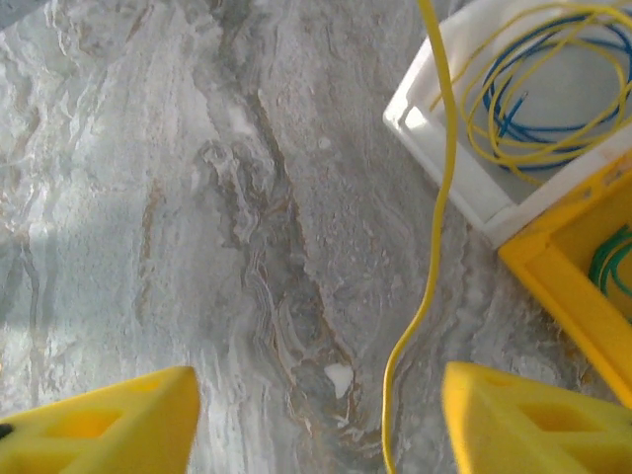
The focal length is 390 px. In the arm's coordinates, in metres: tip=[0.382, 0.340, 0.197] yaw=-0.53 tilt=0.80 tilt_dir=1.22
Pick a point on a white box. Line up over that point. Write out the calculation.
White box: at (495, 199)
Going straight down, the gripper lands at: (372, 377)
Gap right in the picture ≈ 0.083 m
Gap up in the picture ≈ 0.097 m
Picture right, in the arm's axes = (cos(yaw), sin(yaw)) = (cos(-0.53), sin(-0.53)) = (0.863, -0.506)
Picture up, in the arm's axes = (-sin(yaw), cos(yaw)) = (0.506, 0.863)
Move = gap right × picture right + gap up × picture up = 0.083 × (0.863, -0.506) + 0.097 × (0.506, 0.863) = (0.121, 0.042) m
New position = tip + move = (0.382, 0.340) + (0.121, 0.042) = (0.503, 0.382) m
Distance to move = √(0.121² + 0.042²) = 0.128 m
Lined up already (within 0.02 m)? 0.128 ≥ 0.02, so no
